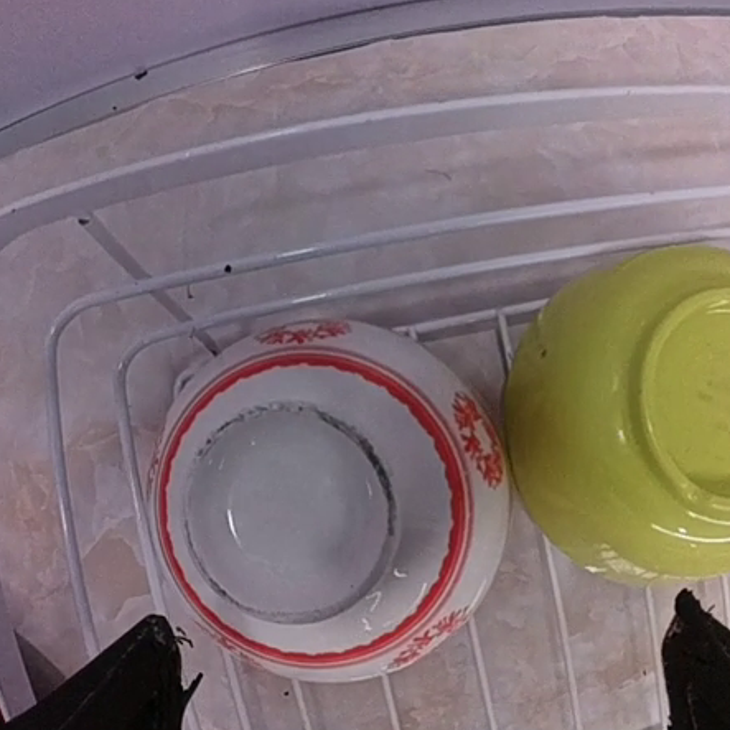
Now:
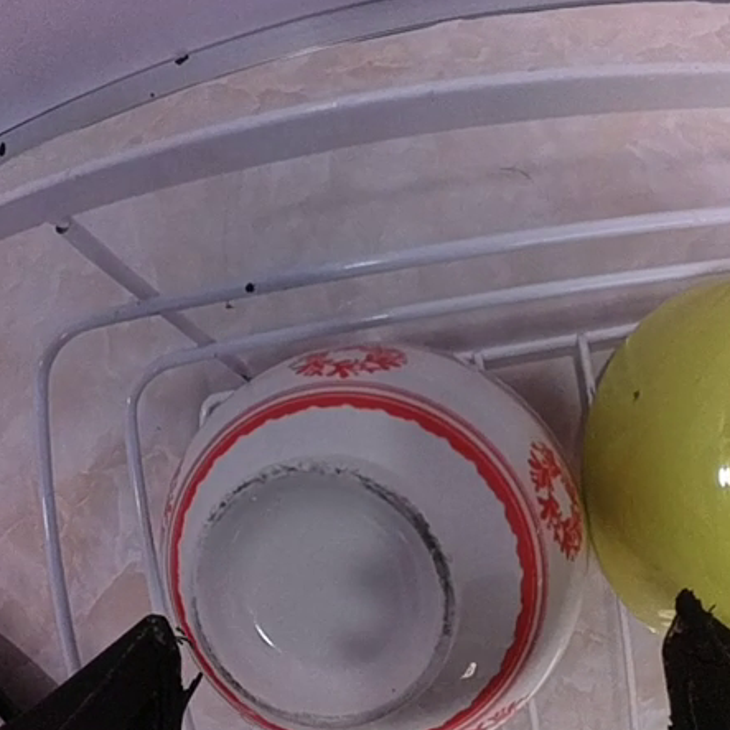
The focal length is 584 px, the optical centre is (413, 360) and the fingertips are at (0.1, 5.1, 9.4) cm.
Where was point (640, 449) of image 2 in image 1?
[548, 397]
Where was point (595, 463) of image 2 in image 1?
[515, 414]
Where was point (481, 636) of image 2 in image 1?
[421, 545]
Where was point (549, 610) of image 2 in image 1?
[476, 527]
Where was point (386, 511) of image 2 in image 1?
[339, 438]
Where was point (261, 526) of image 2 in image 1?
[240, 455]
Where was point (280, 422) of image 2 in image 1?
[250, 379]
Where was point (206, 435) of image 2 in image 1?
[187, 397]
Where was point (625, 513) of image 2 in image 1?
[539, 453]
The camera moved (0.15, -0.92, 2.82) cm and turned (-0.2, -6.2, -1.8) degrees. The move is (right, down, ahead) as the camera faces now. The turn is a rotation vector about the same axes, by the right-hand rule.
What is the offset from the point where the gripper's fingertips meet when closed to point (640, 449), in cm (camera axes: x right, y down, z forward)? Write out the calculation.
Same point in image 1: (548, 397)
Lens distortion: too large to triangulate
Estimated depth ≈ 12.3 cm
Right of the camera ≈ 5.1 cm
Down from the camera ≈ 2.0 cm
Offset = (right, down, depth) - fingertips = (5.1, 2.0, 12.3) - (0.1, 5.1, 9.4) = (5.0, -3.1, 2.9) cm
Between the fingers? no
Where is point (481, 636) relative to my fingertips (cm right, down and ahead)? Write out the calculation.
Same point in image 1: (421, 545)
Lens distortion: too large to triangulate
Estimated depth ≈ 10.0 cm
Right of the camera ≈ 1.3 cm
Down from the camera ≈ 5.1 cm
Offset = (right, down, depth) - fingertips = (1.3, 5.1, 10.0) - (0.1, 5.1, 9.4) = (1.2, 0.0, 0.6) cm
Between the fingers? yes
